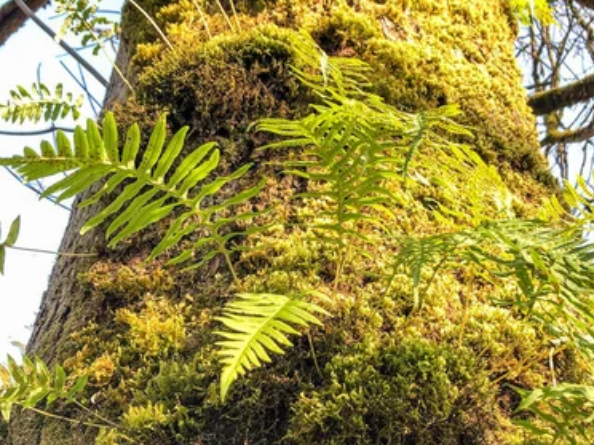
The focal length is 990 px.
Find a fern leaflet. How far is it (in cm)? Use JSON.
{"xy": [261, 330], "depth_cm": 92.9}
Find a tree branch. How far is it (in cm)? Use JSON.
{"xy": [593, 85], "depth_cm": 282.6}
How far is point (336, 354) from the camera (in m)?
1.074
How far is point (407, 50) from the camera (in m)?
1.434
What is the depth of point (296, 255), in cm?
117.2
